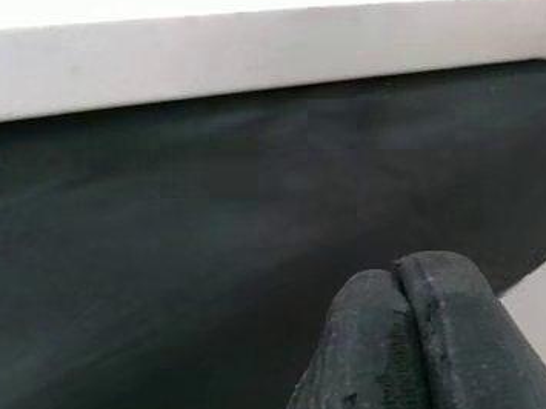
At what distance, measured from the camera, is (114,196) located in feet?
0.68

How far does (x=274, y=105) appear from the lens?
0.25m

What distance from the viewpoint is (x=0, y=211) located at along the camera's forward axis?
0.654 feet

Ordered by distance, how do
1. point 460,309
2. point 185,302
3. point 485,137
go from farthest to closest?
point 485,137, point 185,302, point 460,309

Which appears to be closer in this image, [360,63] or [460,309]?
[460,309]

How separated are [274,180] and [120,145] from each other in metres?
0.06

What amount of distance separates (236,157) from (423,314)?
6.28 inches

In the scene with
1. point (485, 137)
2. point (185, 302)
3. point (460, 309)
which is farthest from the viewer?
point (485, 137)

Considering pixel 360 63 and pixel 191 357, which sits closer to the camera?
pixel 191 357

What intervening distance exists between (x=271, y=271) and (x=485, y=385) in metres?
0.14

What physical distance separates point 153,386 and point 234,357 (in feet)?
0.09

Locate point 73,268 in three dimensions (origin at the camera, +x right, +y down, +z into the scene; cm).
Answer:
(-5.6, 1.8, 18.6)

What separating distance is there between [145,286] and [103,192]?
41mm

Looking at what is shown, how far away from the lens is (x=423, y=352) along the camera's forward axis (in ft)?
0.23

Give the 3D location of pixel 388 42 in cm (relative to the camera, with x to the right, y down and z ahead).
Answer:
(4.9, -6.9, 26.3)

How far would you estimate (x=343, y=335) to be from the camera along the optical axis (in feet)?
0.24

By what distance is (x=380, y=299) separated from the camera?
7.8 centimetres

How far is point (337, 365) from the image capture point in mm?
69

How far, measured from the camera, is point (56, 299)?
17.8 centimetres

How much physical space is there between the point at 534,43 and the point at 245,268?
192 millimetres

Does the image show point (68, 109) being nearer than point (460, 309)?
No

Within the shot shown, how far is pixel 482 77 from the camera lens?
0.28m

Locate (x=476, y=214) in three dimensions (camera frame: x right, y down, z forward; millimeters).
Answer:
(84, 4, 252)
